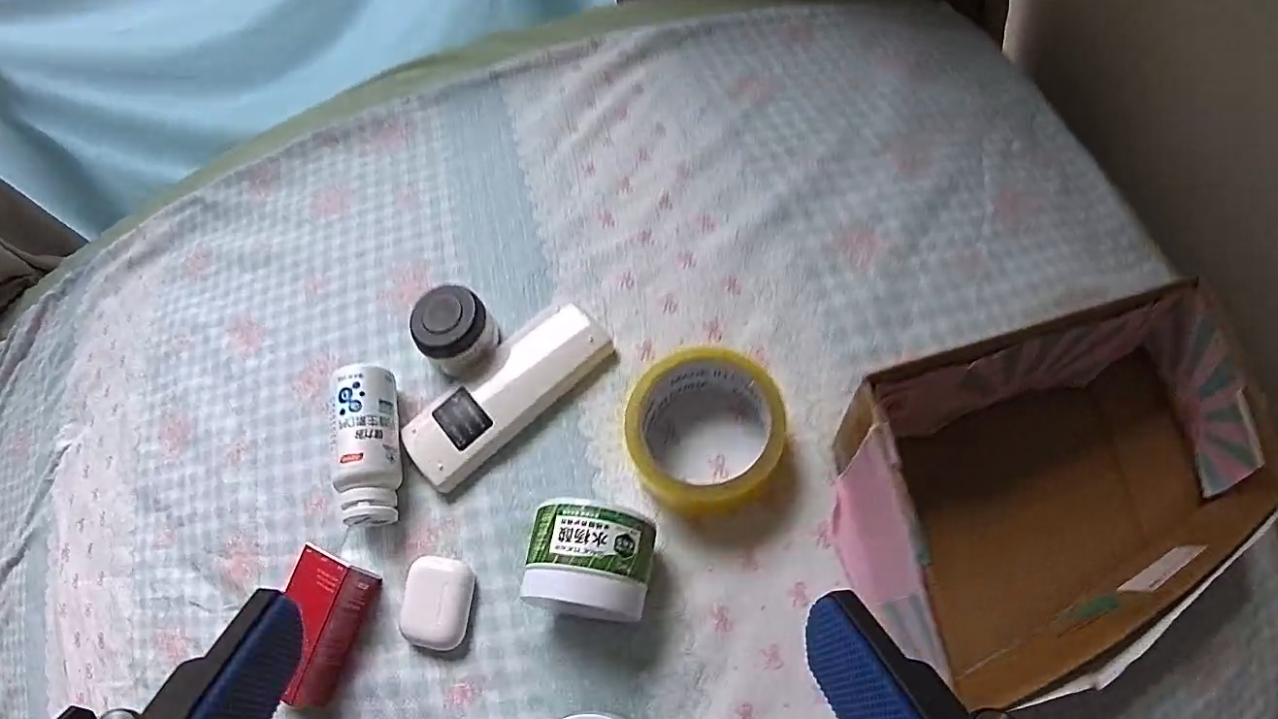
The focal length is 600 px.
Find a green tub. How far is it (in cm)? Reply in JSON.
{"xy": [589, 559], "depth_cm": 29.6}
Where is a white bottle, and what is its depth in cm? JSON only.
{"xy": [364, 443], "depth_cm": 37.7}
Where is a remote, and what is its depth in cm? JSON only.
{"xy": [505, 395], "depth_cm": 39.5}
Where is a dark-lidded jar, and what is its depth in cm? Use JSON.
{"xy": [454, 331], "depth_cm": 38.9}
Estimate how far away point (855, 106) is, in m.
0.44
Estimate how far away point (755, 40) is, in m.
0.49
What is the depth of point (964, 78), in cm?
42.5
